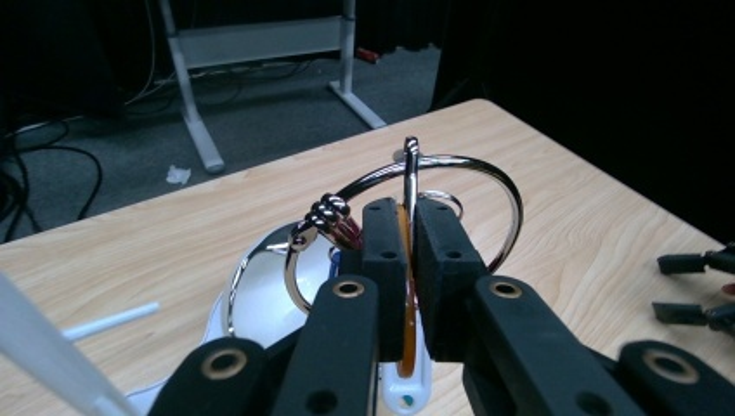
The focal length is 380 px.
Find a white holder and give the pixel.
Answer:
(408, 392)

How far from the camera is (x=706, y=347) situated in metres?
0.37

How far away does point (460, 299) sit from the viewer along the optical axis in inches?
3.11

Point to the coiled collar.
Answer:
[331,208]

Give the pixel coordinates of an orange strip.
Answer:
(408, 333)

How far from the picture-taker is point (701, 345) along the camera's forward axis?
36.8cm
